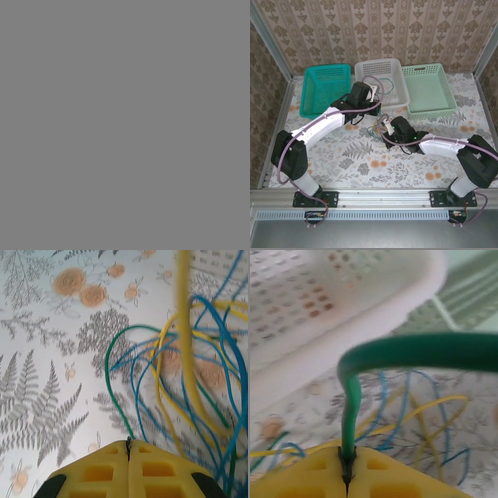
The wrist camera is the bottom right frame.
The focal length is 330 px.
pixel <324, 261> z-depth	0.296 meters
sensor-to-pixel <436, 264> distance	0.225 meters
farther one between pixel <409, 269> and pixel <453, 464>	pixel <453, 464>
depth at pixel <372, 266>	0.266 meters
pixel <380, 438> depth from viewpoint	0.292 meters
